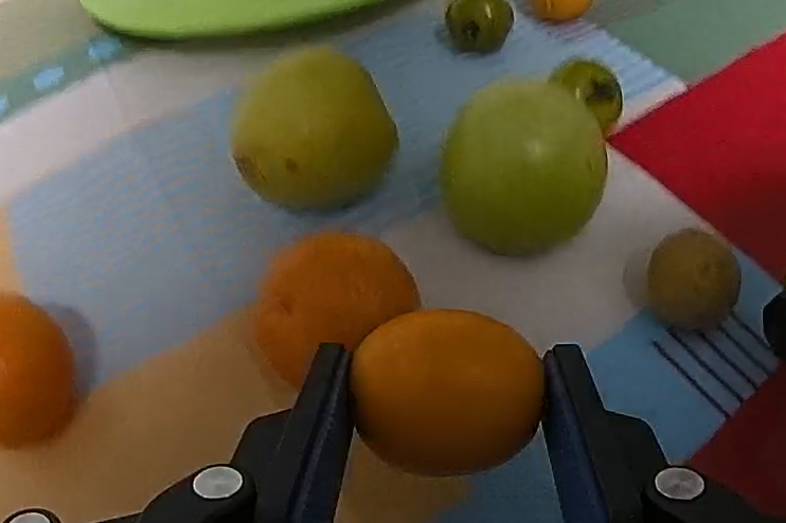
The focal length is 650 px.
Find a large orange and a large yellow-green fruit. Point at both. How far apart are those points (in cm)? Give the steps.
Large orange: at (4, 367), depth ≈ 12.9 cm
Large yellow-green fruit: at (309, 129), depth ≈ 17.6 cm
Gap across the image ≈ 9.3 cm
Depth gap = 17.6 − 12.9 = 4.7 cm
Total distance = √(gap across the image² + depth gap²) = √(9.3² + 4.7²) = 10.4 cm
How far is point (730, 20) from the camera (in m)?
0.291
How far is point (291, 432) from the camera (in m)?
0.089
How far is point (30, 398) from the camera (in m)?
0.131
